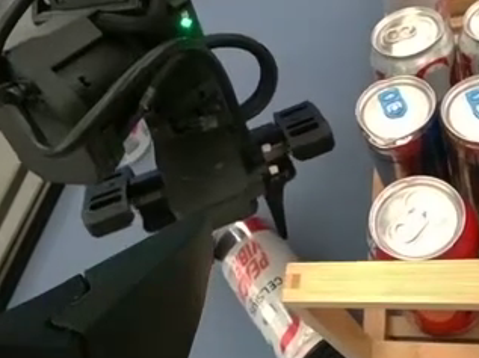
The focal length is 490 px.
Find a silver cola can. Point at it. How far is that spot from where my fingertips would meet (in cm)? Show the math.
Where the fingertips would meet: at (358, 234), depth ~ 11.0 cm
Silver cola can: at (414, 44), depth ~ 35.2 cm
Forward = object depth - fingertip depth = 35.2 - 11.0 = 24.2 cm
Right of the fingertips ~ 6.3 cm
Down from the fingertips ~ -9.4 cm
Total distance = sqrt(forward**2 + right**2 + down**2) = sqrt(24.2**2 + 6.3**2 + (-9.4)**2) = 26.7 cm
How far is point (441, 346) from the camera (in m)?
0.33
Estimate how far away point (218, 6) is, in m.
0.73
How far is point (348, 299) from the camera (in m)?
0.22
